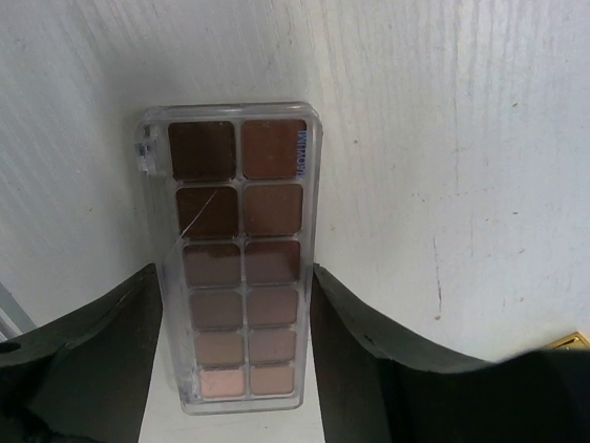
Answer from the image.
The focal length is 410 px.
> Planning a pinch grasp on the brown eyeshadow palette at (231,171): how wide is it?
A grasp on the brown eyeshadow palette at (231,171) requires a jaw opening of about 5.4 cm.
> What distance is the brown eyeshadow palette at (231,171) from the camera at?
The brown eyeshadow palette at (231,171) sits 12.5 cm from the camera.
